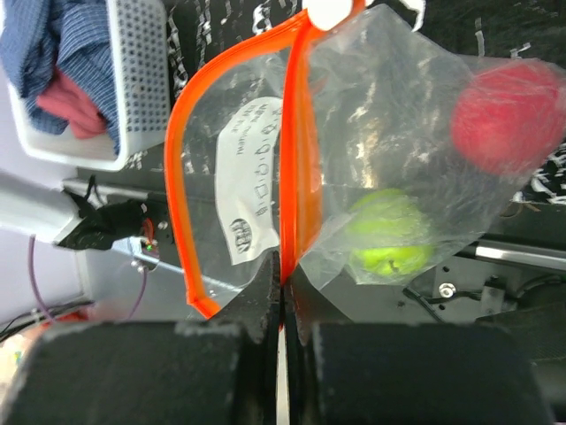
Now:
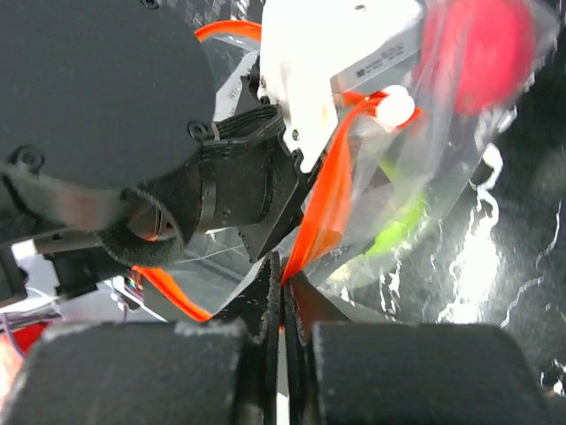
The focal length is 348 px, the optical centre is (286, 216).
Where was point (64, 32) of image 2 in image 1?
out of view
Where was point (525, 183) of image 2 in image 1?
[446, 13]
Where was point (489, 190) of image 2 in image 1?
[419, 32]
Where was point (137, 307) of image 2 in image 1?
[154, 266]
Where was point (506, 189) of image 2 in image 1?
[432, 25]
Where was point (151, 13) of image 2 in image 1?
out of view
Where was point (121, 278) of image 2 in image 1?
[138, 243]
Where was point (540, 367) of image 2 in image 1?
on the gripper
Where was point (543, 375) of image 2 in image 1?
on the gripper
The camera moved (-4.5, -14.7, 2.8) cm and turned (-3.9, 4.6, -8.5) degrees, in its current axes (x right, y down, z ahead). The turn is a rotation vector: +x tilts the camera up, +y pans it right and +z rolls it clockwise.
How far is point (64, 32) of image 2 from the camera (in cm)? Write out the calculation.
In image 1: out of view, so can't triangulate
Depth by eye: about 8.1 cm
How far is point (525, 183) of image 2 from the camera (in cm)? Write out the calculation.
In image 1: (446, 13)
Lens distortion: small
With the camera's turn undone = (446, 13) rotated by (3.9, -4.6, 8.5) degrees = (449, 13)
Parallax in y = 13 - 183 = -170 px
Pixels from centre = 13 - 216 = -203 px
Depth = (focal length * move down - pixels from centre * move ahead) / parallax = (348 * (-14.7) - (-203) * 2.8) / (-170) = (-5115.6 - (-568.4)) / (-170) = -4547.2 / (-170) = 26.7 cm
